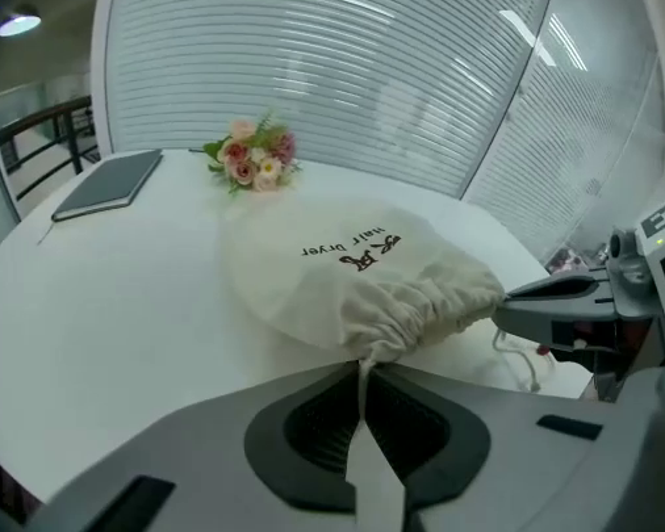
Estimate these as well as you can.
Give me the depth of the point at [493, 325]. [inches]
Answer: 7.8 inches
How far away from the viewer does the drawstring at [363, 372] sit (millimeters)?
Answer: 99 millimeters
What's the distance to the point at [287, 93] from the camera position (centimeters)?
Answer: 36.4 centimeters
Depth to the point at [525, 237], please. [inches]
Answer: 29.2 inches
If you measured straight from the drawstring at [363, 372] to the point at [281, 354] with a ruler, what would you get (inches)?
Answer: 2.7 inches
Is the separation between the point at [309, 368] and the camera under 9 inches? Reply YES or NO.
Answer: YES
